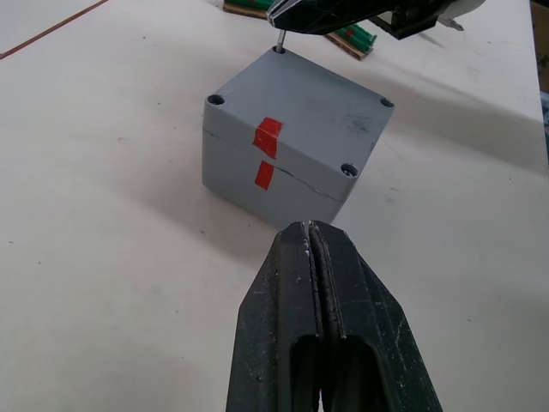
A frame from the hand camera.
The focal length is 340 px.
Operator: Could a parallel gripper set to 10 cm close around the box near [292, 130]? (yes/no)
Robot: Yes.
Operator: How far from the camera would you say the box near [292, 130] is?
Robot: 149 mm from the camera.
